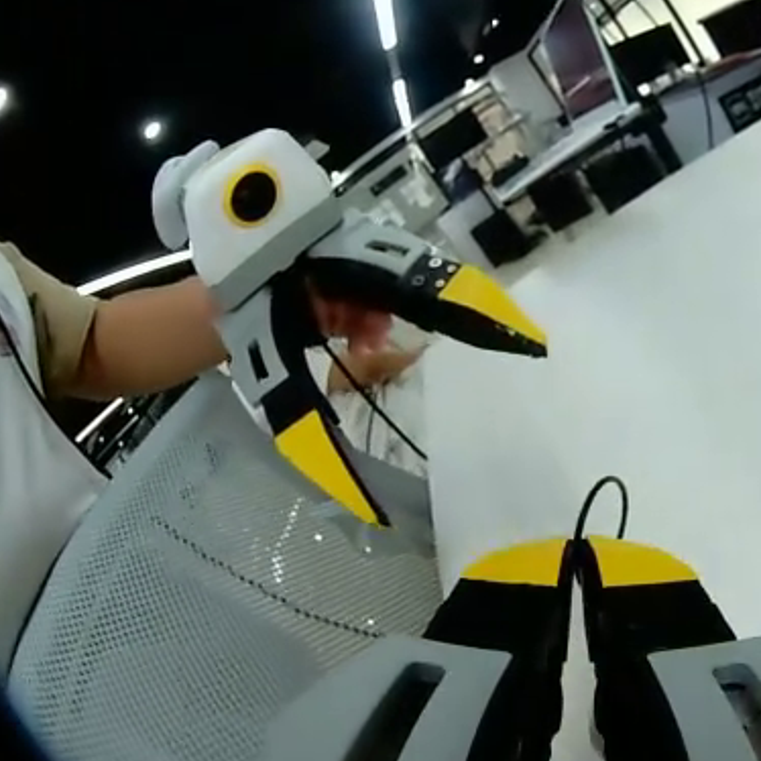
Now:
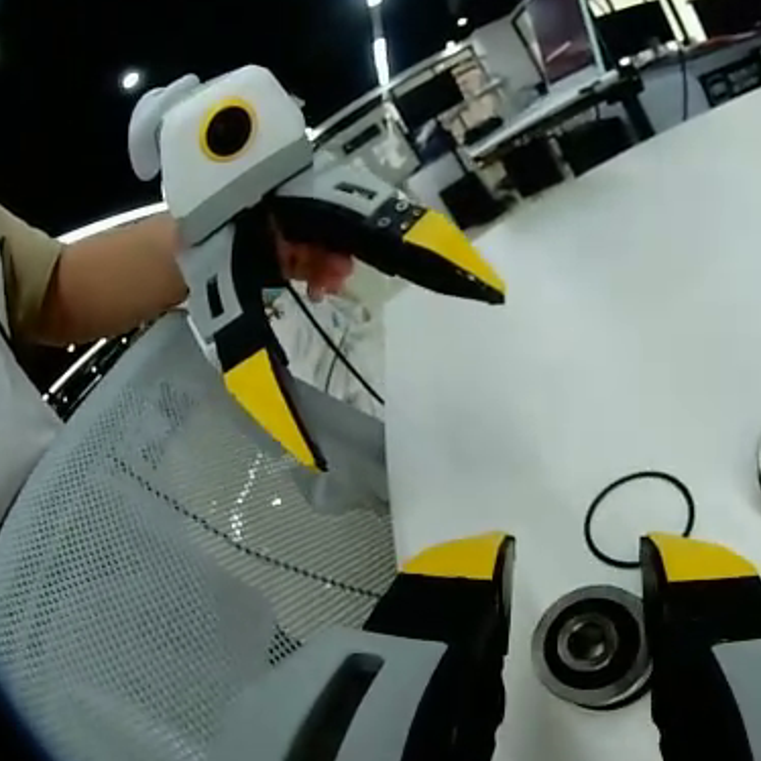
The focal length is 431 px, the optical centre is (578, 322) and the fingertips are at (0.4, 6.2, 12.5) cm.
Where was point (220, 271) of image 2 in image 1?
[261, 335]
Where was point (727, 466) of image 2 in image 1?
out of view
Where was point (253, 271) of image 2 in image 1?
[293, 333]
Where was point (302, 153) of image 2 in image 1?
[330, 213]
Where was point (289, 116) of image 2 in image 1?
[314, 179]
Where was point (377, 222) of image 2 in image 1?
[411, 281]
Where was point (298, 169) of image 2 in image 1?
[328, 229]
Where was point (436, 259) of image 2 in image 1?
[474, 315]
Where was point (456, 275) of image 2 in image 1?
[496, 330]
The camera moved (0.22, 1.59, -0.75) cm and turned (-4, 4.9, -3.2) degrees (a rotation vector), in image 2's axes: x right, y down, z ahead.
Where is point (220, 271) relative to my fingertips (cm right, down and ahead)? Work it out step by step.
In image 1: (261, 335)
Lens distortion: too large to triangulate
Depth ≈ 13.1 cm
Right of the camera ≈ -14.7 cm
Down from the camera ≈ -2.1 cm
Offset = (right, down, depth) − fingertips = (-14.7, -2.1, 13.1) − (0.4, 6.2, 12.5) = (-15.1, -8.3, 0.6) cm
Between the fingers? no
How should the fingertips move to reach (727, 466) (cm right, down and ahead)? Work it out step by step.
In image 1: out of view, so can't triangulate
Depth ≈ 15.3 cm
Right of the camera ≈ 5.7 cm
Down from the camera ≈ 5.6 cm
Offset = (right, down, depth) − fingertips = (5.7, 5.6, 15.3) − (0.4, 6.2, 12.5) = (5.3, -0.6, 2.8) cm
Between the fingers? no
